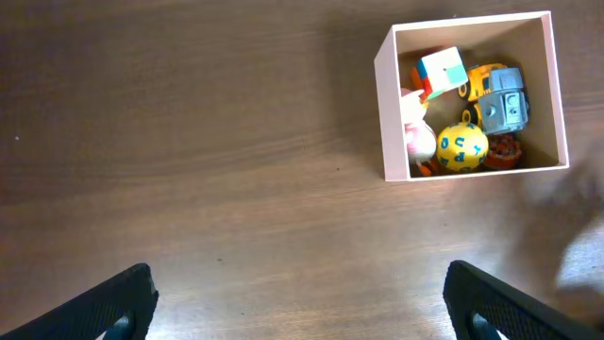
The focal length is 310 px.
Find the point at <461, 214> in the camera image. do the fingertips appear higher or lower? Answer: Lower.
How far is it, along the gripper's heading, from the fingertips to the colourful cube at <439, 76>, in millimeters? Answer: Approximately 352 millimeters.
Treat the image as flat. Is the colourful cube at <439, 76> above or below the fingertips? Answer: Above.
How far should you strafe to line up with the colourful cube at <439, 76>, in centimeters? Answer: Right: 18.2 centimeters.
